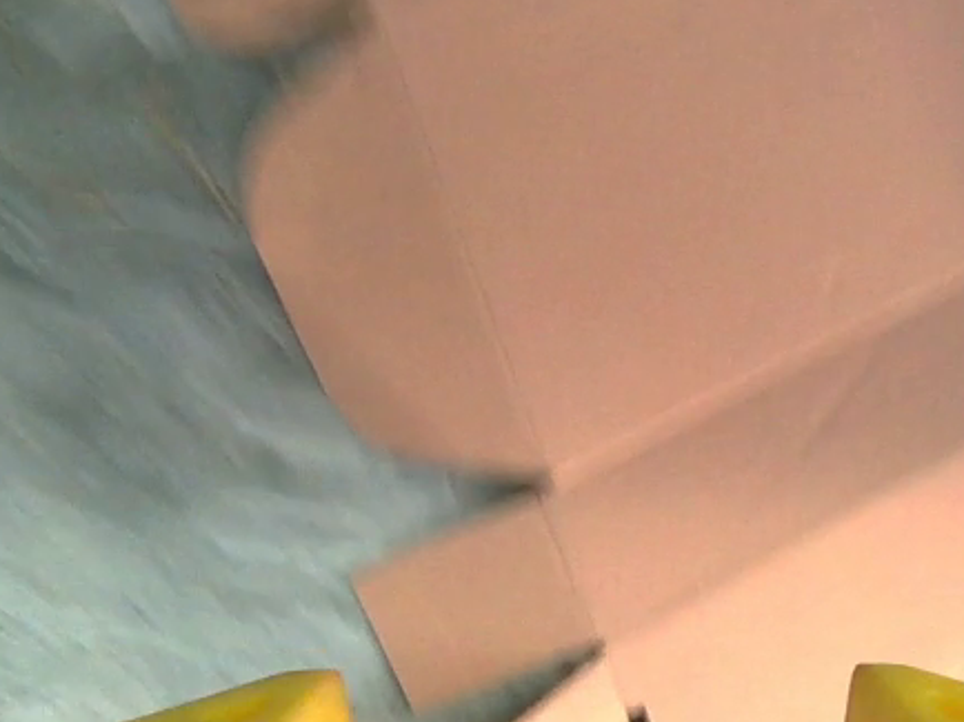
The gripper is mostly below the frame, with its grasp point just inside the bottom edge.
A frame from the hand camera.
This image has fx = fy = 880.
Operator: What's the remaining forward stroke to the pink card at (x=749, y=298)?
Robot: 4.8 in.
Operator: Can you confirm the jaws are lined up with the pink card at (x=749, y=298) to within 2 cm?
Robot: No.
